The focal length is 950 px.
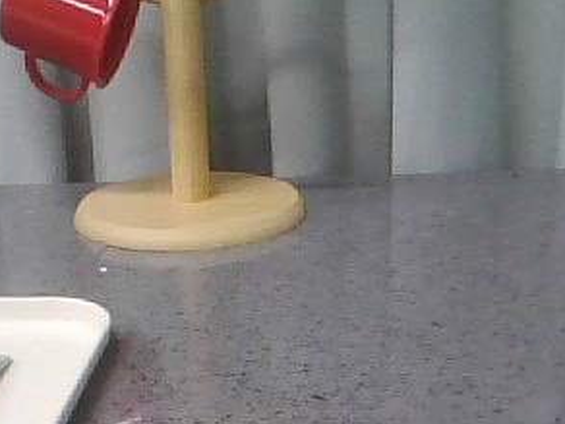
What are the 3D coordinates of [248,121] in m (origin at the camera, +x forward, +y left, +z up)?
(0.717, 0.026, 0.067)

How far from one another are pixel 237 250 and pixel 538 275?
0.167 metres

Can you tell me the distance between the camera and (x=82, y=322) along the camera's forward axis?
0.433m

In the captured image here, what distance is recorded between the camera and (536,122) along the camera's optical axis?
0.708 m

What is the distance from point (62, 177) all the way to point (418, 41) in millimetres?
282

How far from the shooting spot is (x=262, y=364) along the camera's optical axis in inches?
15.86

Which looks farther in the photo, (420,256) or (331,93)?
(331,93)

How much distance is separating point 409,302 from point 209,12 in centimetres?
30.7

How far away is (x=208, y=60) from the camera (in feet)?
2.278

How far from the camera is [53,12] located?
559 mm

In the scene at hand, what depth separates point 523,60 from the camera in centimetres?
69.8

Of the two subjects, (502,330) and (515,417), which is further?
(502,330)

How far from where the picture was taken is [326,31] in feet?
2.240

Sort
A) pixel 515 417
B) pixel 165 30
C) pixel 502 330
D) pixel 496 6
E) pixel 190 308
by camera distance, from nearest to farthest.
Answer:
pixel 515 417
pixel 502 330
pixel 190 308
pixel 165 30
pixel 496 6

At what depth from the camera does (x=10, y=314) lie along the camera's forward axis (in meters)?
0.443

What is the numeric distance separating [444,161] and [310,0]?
5.91 inches

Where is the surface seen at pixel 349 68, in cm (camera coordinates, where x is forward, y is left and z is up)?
(70.0, -4.7, 10.2)

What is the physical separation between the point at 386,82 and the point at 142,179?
18.7 cm

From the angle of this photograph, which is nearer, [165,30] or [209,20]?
[165,30]

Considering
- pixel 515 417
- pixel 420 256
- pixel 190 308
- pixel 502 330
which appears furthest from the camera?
pixel 420 256

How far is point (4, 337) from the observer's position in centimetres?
43.1

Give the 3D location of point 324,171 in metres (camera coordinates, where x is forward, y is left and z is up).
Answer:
(0.711, -0.030, 0.030)

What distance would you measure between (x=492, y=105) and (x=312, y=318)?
12.15 inches
